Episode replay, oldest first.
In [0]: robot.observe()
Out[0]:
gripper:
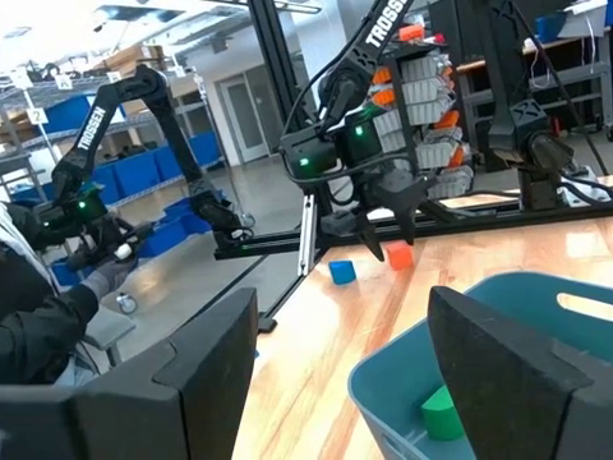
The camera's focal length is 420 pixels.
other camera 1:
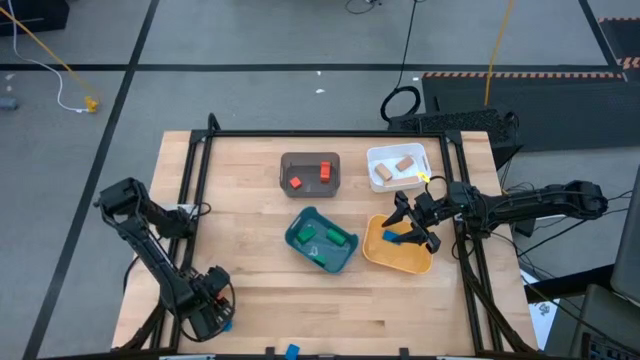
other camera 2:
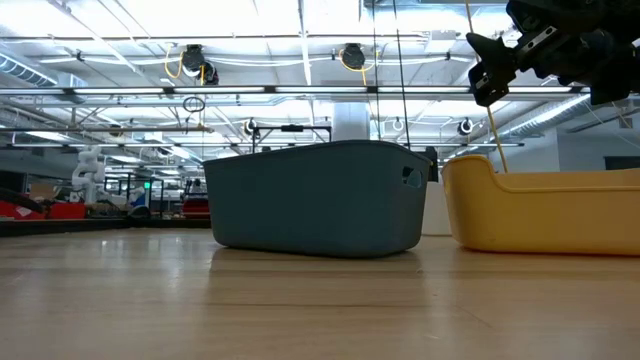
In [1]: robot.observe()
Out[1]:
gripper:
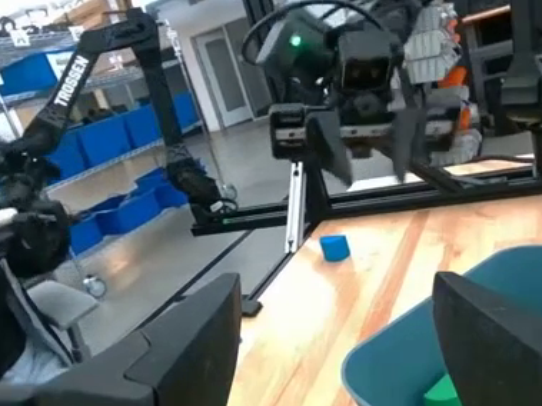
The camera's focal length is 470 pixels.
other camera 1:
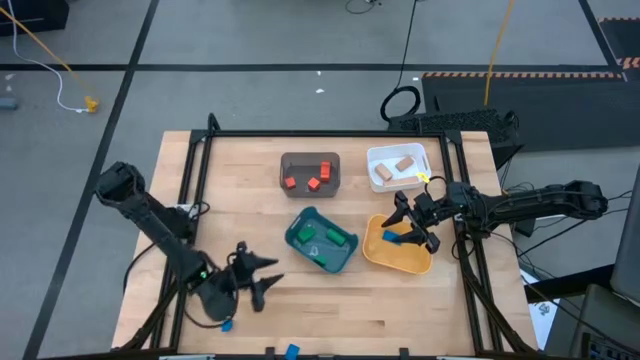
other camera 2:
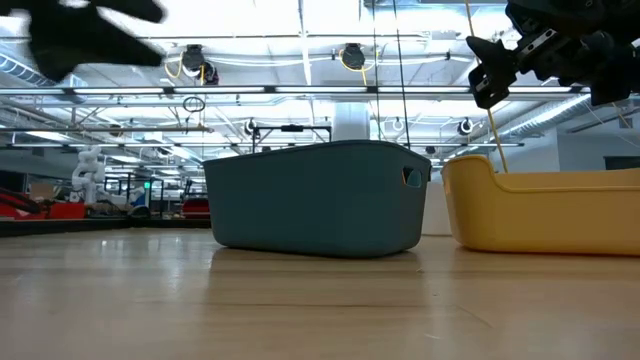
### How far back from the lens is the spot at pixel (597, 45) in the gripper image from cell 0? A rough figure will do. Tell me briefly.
It's 3.0 meters away.

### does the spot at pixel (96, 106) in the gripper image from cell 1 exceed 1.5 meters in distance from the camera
Yes.

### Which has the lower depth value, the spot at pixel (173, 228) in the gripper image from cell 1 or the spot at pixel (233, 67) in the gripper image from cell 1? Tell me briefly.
Closer: the spot at pixel (173, 228) in the gripper image from cell 1

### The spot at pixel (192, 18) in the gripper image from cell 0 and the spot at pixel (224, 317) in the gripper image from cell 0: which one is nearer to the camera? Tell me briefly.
Should be the spot at pixel (224, 317) in the gripper image from cell 0.

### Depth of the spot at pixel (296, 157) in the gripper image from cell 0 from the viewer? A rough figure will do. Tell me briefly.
Approximately 0.6 meters.

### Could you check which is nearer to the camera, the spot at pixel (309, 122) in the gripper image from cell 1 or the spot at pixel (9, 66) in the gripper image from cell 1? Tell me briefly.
Going with the spot at pixel (309, 122) in the gripper image from cell 1.

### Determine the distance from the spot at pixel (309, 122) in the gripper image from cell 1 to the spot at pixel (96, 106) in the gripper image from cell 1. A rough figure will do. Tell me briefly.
It's about 3.5 meters.

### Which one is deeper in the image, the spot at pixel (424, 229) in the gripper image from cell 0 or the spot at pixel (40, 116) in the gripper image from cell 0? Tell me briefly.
That would be the spot at pixel (40, 116) in the gripper image from cell 0.

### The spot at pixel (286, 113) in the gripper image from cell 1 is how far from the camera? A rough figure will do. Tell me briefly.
0.4 meters.

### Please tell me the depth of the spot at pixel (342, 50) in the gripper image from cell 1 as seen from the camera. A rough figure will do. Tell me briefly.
0.4 meters, roughly.

